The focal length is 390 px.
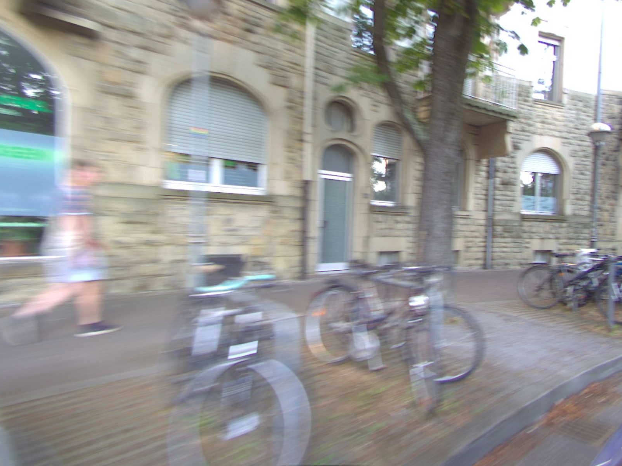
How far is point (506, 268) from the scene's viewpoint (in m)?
11.0

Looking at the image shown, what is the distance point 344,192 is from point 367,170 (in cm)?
74

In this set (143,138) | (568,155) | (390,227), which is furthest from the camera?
(568,155)

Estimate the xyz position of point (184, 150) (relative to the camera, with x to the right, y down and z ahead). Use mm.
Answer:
(-2231, -1418, 6934)

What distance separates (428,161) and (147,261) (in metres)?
4.69

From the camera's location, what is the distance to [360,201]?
917 cm

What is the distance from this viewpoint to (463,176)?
36.4ft

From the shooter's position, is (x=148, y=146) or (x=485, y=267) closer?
(x=148, y=146)

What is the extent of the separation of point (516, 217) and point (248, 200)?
8.44 metres

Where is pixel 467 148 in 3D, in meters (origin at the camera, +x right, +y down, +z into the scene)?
(4.52, -2.36, 10.95)

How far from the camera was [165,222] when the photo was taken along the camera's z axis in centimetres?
646

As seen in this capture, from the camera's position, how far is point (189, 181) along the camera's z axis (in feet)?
23.2

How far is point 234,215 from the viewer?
7.23 m

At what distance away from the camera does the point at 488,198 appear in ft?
37.2

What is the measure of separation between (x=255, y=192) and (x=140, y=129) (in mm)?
2341

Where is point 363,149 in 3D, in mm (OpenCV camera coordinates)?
(1244, -1908, 9076)

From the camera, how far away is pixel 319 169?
27.5ft

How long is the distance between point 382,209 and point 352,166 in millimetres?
1252

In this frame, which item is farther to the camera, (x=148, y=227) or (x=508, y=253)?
(x=508, y=253)

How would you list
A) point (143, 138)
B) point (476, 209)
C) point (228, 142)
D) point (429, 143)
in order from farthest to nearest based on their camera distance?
1. point (476, 209)
2. point (228, 142)
3. point (143, 138)
4. point (429, 143)

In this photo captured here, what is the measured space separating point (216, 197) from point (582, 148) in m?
12.0

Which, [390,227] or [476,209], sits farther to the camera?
[476,209]

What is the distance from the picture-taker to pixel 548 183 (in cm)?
1274
